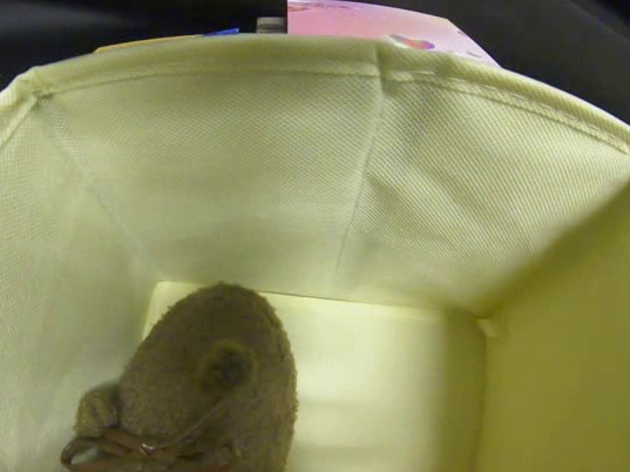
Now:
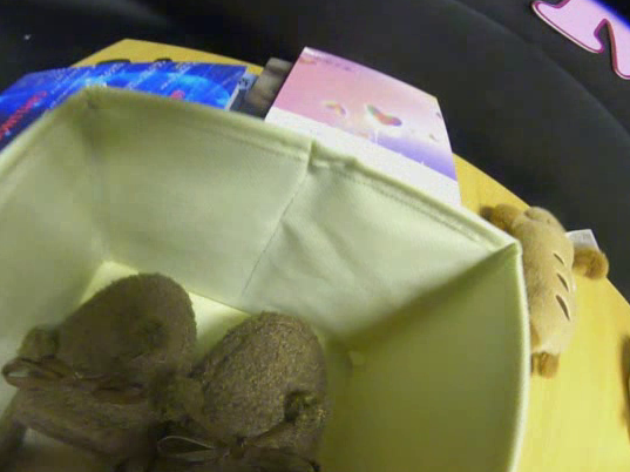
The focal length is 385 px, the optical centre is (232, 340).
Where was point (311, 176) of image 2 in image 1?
[391, 99]
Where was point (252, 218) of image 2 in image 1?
[325, 180]
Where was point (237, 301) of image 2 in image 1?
[329, 292]
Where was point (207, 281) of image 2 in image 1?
[285, 277]
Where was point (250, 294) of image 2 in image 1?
[344, 280]
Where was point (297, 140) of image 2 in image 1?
[354, 49]
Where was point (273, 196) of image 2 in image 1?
[346, 141]
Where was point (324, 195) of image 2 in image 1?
[417, 122]
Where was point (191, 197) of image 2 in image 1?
[236, 171]
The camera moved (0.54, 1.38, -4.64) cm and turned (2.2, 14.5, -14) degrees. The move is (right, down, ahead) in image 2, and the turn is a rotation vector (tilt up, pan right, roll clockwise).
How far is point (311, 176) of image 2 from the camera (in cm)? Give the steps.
In image 1: (391, 99)
Lens distortion: too large to triangulate
Depth by eye: about 12.6 cm
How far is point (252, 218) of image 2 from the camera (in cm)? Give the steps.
In image 1: (325, 180)
Lens distortion: too large to triangulate
Depth by eye: about 15.9 cm
